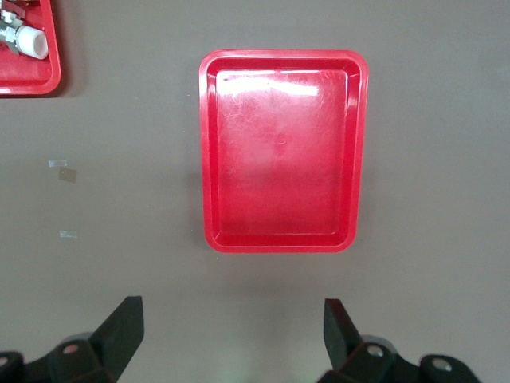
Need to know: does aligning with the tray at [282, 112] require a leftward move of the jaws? No.
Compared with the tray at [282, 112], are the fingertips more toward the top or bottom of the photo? Bottom.
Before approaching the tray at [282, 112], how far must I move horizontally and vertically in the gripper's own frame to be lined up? Right: 0.057 meters / up: 0.153 meters.
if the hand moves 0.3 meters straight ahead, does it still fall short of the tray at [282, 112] Yes.
